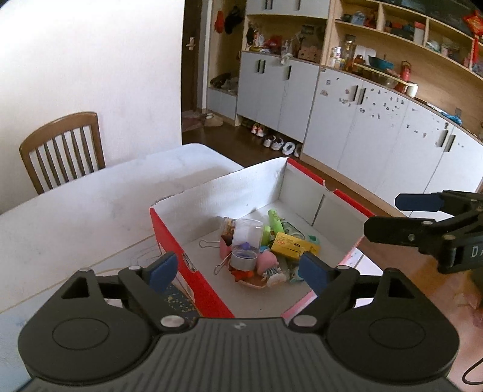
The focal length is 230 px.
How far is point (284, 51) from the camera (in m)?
2.00
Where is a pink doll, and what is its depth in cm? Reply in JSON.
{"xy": [269, 262], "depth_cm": 31.4}
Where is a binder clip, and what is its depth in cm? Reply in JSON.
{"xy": [208, 243], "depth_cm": 38.0}
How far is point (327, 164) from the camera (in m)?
1.96
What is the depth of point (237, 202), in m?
0.41
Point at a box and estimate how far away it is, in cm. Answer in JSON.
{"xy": [193, 271], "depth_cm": 23.0}
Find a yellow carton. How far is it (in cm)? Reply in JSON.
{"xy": [294, 247], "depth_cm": 32.3}
